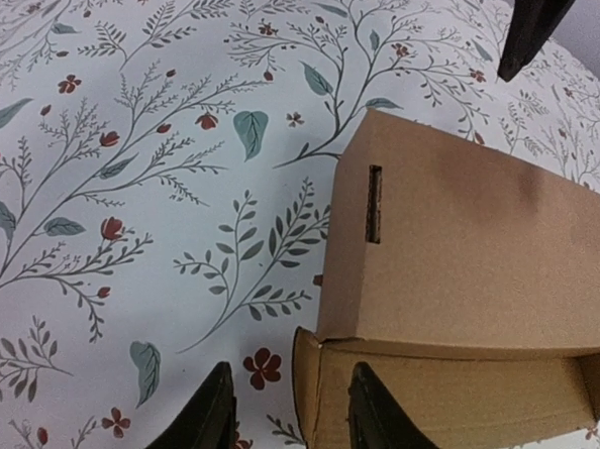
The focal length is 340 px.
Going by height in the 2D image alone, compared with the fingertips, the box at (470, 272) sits higher.
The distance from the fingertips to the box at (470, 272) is 7.1 centimetres.
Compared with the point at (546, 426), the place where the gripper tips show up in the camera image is higher.
